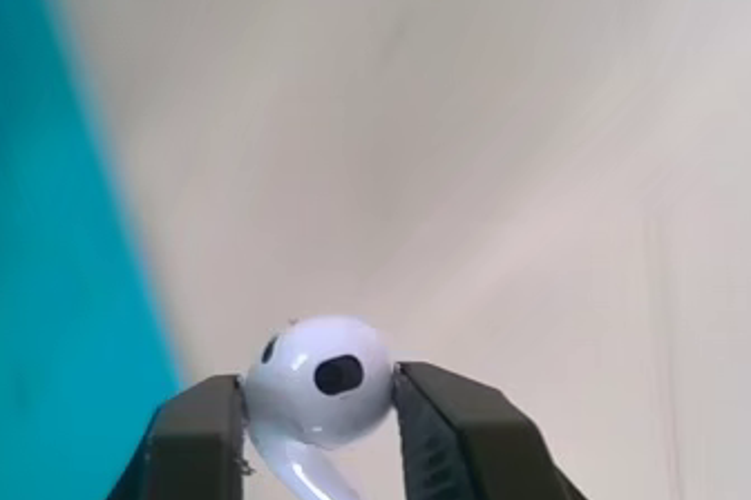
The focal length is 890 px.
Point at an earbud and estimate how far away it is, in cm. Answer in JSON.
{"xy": [318, 385], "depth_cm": 10.0}
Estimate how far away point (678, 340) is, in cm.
20.0
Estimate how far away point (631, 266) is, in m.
0.197
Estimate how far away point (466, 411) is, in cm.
8.1
